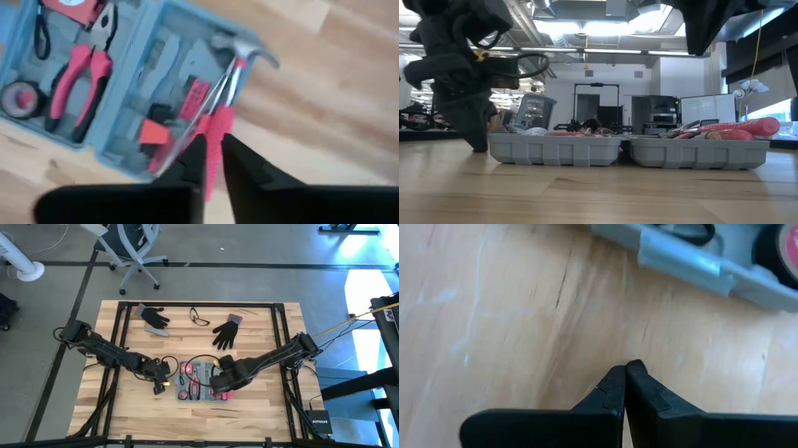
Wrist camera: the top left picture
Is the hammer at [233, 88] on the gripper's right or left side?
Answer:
right
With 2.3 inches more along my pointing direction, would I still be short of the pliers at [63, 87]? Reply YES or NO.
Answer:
YES
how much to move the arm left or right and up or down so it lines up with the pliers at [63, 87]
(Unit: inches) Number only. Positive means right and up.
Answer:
-6.3, 0.2
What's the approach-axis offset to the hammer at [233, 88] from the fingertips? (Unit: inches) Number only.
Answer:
5.0
